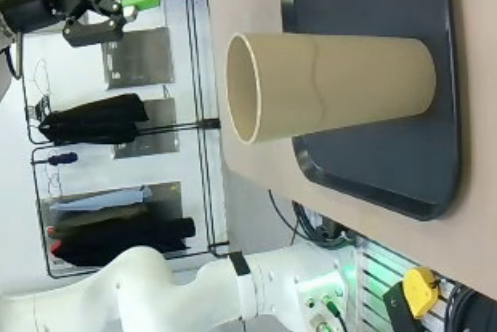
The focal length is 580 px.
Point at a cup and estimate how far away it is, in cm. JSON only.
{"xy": [292, 84], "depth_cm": 40.3}
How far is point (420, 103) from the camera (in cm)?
45.1
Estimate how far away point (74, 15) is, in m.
0.574
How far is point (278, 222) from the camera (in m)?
3.369
